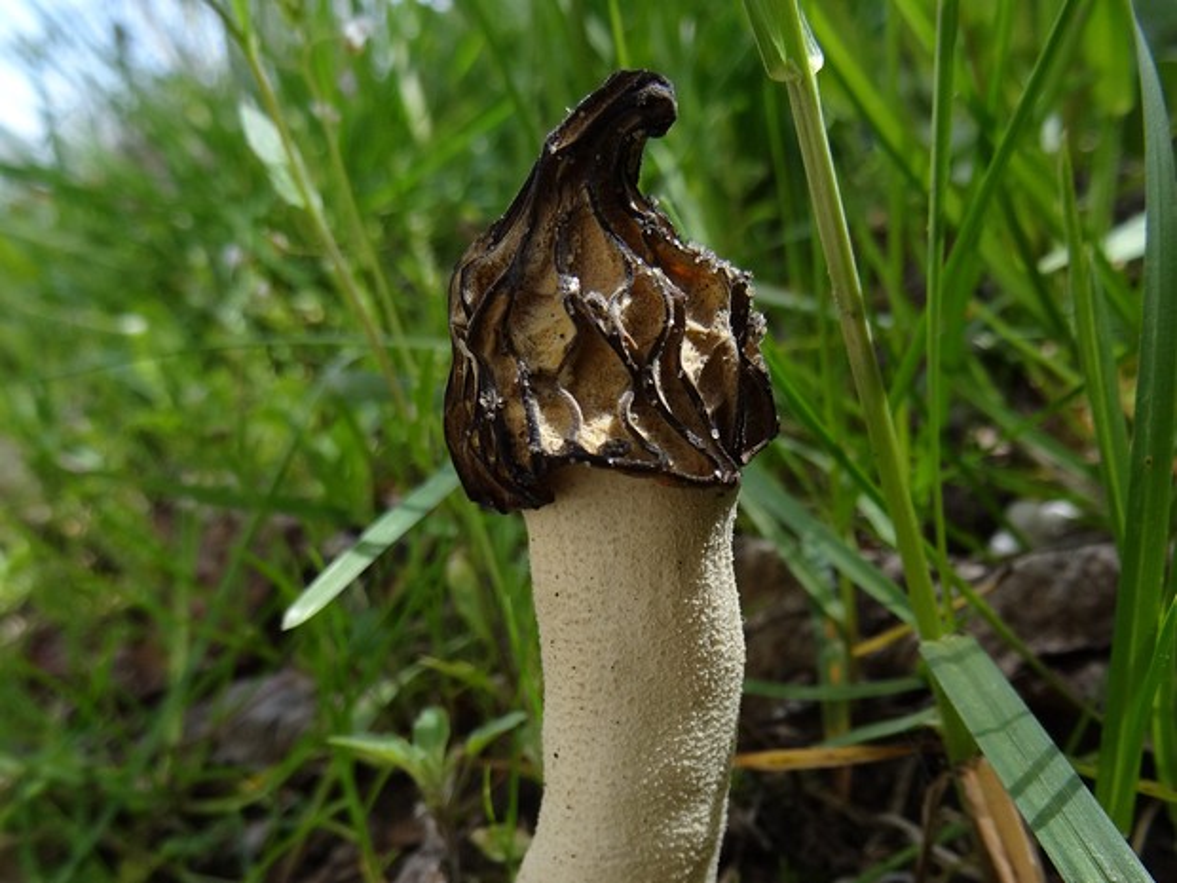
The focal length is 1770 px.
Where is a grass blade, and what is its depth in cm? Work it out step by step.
Position in the image: (1094, 356)
Endpoints: (1064, 150), (1120, 542)
Size in pixels = √((1120 − 1064)² + (542 − 150)²) = 396 px
Real size ≈ 4.0 cm
Depth = focal length × real size / size in pixels = 1770 × 4.0 / 396 = 17.9 cm
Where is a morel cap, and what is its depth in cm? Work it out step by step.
Position in the image: (600, 325)
Endpoints: (600, 466), (616, 75)
Size in pixels = √((616 − 600)² + (466 − 75)²) = 391 px
Real size ≈ 3.6 cm
Depth = focal length × real size / size in pixels = 1770 × 3.6 / 391 = 16.3 cm
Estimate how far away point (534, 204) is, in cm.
16.6
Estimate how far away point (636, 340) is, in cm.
16.4
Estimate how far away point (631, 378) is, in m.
0.162
